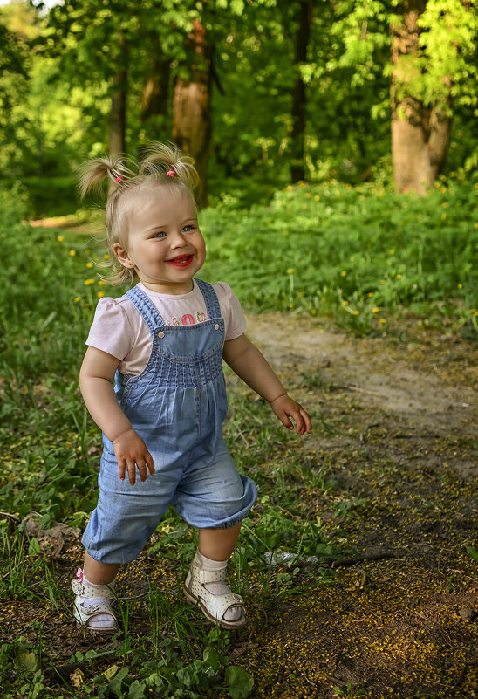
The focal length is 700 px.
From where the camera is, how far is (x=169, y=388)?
207 cm

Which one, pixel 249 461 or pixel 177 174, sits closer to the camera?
pixel 177 174

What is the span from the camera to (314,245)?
767cm

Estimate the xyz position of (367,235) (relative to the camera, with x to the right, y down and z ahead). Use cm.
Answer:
(142, -126, 770)

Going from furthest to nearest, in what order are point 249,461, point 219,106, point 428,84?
point 219,106
point 428,84
point 249,461

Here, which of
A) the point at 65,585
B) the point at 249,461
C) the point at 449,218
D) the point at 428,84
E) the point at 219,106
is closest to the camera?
the point at 65,585

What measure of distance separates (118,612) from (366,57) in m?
11.2

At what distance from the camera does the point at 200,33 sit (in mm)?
10109

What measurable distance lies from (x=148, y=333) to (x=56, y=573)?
3.41 feet

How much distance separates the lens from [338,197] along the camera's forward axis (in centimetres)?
1056

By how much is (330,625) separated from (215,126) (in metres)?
17.7

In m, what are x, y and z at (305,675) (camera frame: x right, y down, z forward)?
(0.19, 0.90, 1.94)

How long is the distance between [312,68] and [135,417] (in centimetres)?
1193

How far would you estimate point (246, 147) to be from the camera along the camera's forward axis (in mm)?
20188

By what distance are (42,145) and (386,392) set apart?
31.8 metres

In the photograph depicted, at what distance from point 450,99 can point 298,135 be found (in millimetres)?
5665

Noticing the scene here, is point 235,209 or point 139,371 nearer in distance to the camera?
point 139,371

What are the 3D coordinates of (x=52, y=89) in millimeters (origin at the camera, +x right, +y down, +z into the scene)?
(-8682, -12118, 32531)

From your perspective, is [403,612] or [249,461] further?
[249,461]

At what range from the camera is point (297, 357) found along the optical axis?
16.1ft

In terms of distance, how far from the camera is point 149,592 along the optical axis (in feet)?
7.57

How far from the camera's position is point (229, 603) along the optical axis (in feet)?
7.09

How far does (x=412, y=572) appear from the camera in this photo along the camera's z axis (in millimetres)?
2447
